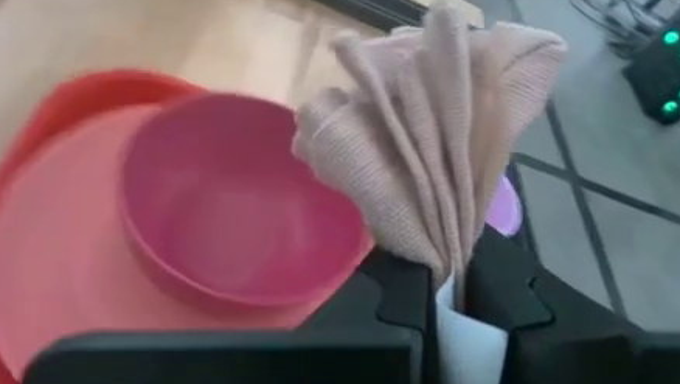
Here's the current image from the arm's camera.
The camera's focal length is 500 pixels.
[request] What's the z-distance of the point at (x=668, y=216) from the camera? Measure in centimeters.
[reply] 241.9 centimeters
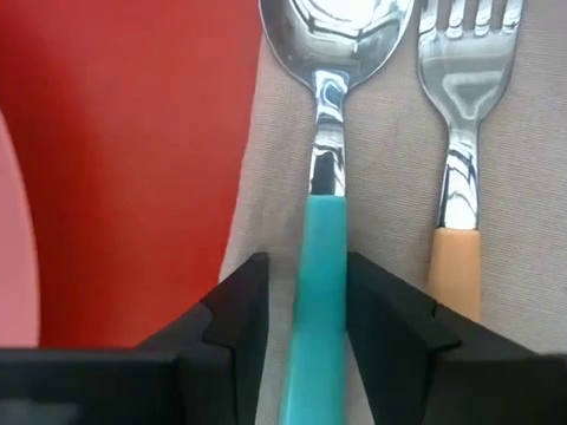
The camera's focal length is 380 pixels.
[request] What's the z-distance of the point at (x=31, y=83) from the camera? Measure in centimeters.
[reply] 10.6 centimeters
